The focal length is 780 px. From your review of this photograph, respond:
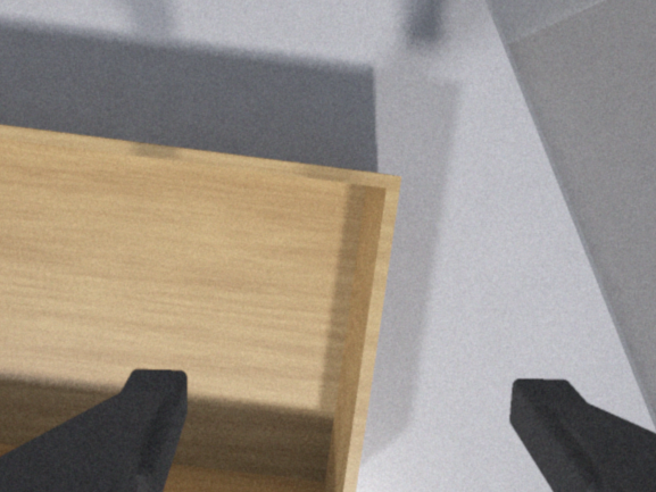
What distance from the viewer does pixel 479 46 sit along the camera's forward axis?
0.212 m

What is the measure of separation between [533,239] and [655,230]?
2.983 feet

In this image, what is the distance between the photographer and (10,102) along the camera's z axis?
0.204m

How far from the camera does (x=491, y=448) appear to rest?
0.226 metres

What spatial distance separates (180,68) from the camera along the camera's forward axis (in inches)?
8.14

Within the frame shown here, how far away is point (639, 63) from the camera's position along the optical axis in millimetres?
1023

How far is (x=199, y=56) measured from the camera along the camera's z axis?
0.207m

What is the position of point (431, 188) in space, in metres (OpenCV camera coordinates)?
(0.028, -0.016, 0.216)

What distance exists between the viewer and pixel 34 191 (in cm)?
20.5

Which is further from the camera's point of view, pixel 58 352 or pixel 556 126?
pixel 556 126

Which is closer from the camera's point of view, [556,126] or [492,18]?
[492,18]

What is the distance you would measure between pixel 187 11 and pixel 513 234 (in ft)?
0.352

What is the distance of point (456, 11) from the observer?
21.1 centimetres

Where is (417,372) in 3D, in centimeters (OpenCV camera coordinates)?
(2.5, 3.5, 22.2)

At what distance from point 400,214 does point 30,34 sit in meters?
0.111

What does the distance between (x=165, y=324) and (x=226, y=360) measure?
0.77 inches

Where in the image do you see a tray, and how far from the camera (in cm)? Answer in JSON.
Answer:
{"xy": [71, 295], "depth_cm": 20.9}
